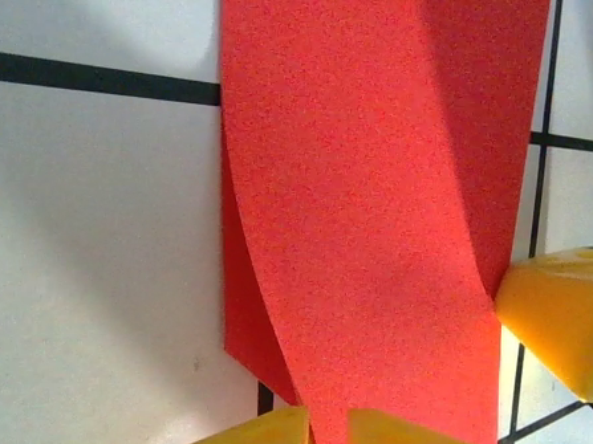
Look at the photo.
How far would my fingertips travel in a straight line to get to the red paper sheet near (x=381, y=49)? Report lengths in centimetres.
8.0
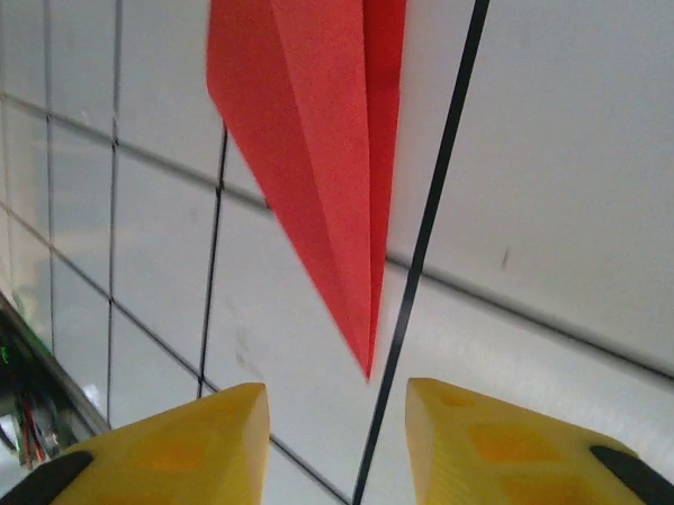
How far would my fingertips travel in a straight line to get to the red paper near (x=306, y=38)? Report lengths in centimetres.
11.8
